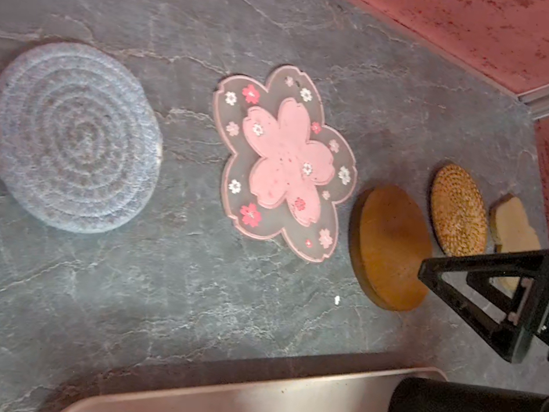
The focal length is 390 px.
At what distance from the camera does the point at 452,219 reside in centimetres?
49.3

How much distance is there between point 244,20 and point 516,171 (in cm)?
47.1

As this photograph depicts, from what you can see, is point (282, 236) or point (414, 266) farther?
point (414, 266)

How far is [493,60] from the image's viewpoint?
0.660 m

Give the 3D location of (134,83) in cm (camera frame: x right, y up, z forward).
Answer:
(-9.0, 7.4, 24.3)

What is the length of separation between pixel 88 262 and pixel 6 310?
5.0 centimetres

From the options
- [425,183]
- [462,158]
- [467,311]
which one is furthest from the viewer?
[462,158]

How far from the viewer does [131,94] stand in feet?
0.786

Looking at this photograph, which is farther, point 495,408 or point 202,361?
point 495,408

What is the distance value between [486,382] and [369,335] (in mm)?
201

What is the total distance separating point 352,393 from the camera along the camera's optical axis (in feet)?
1.097

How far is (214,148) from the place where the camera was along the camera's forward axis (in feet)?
0.949

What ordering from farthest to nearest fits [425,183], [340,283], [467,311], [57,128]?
[425,183] > [340,283] > [467,311] > [57,128]

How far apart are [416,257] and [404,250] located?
2.0cm

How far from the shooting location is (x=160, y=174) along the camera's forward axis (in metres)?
0.252

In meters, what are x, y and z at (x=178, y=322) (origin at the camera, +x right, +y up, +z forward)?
(-0.061, -0.070, 0.240)

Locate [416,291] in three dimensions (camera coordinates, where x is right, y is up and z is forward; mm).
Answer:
(123, -76, 410)

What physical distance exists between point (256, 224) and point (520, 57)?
0.526m

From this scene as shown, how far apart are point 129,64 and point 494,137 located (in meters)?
0.518

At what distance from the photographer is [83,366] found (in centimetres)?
19.2

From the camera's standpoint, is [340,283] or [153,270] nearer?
[153,270]

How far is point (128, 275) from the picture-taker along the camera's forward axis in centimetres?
22.2

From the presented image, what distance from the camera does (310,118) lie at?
1.202 ft
